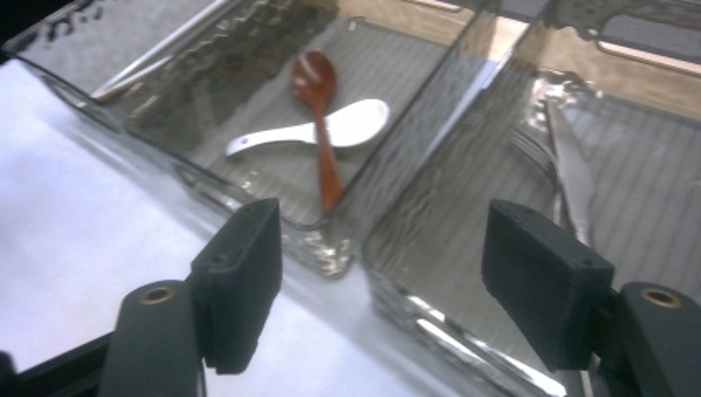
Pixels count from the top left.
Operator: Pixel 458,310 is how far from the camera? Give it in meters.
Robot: Roughly 0.215 m.
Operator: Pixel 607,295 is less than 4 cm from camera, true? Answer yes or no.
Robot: No.
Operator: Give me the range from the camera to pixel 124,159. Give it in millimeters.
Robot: Roughly 316 mm.
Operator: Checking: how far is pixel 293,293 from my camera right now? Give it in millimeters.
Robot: Roughly 233 mm.
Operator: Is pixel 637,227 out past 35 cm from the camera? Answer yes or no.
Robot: No.
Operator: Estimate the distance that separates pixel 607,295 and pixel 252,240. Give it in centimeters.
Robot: Roughly 7.1 cm.
